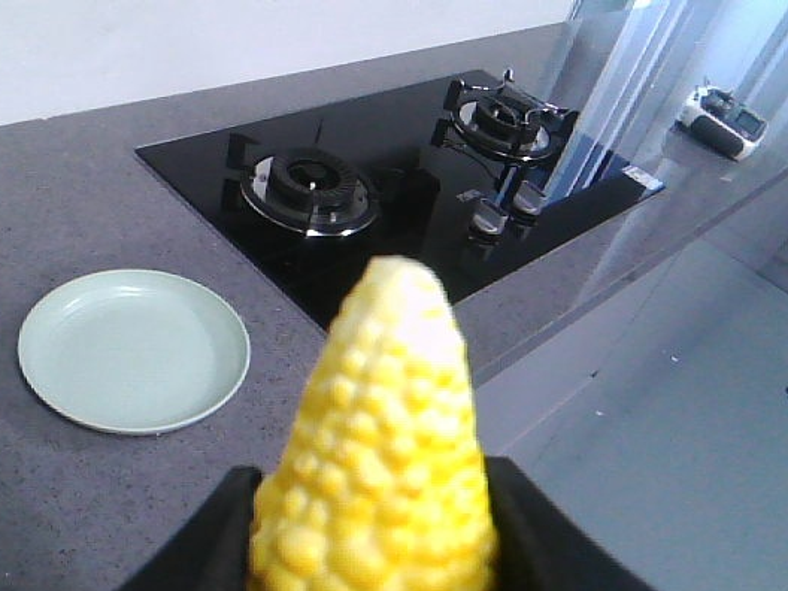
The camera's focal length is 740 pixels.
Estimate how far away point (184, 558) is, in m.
0.090
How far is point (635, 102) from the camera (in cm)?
145.6
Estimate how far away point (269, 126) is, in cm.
104.0
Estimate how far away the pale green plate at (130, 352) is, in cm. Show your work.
Actual size ≈ 19.6 cm
Edge pixels: (17, 352), (249, 352)
Apparent size = 249 - 17 = 232 px
Distance = focal length * actual size / apparent size = 740 * 19.6 / 232 = 62.5 cm
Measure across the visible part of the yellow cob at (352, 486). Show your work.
Actual size ≈ 3.3 cm
Edge pixels: (258, 486), (487, 486)
Apparent size = 487 - 258 = 229 px
